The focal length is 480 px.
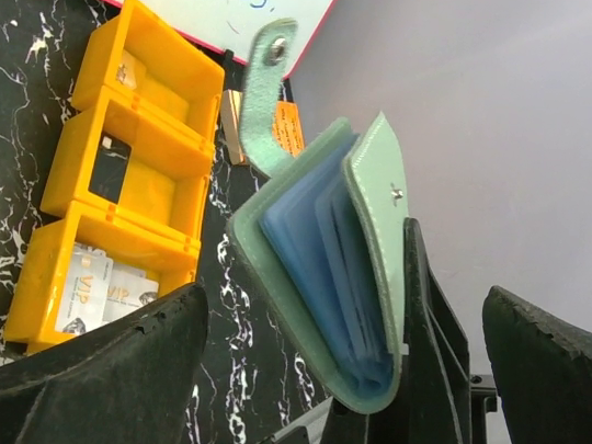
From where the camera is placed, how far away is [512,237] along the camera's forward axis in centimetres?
69.0

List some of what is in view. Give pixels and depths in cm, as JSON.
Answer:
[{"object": "card holder", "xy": [333, 251], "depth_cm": 12.9}]

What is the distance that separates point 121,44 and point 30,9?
0.10 meters

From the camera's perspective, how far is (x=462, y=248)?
73.7 cm

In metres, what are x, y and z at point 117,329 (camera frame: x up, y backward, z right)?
(-0.023, -0.105, -0.038)

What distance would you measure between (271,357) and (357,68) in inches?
20.24

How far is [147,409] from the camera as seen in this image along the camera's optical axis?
107 millimetres

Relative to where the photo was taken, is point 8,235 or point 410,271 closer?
point 410,271

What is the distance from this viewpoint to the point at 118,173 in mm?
527

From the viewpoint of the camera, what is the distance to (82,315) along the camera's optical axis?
1.505 ft

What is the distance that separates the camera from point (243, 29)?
703 mm

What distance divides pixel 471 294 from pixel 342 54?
1.577 feet

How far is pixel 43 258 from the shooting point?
0.42m

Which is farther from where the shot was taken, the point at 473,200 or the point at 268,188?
the point at 473,200

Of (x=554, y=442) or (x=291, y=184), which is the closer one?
(x=554, y=442)

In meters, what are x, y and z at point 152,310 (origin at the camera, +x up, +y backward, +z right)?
(-0.021, -0.117, -0.034)

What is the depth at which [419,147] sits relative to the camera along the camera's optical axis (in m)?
0.78
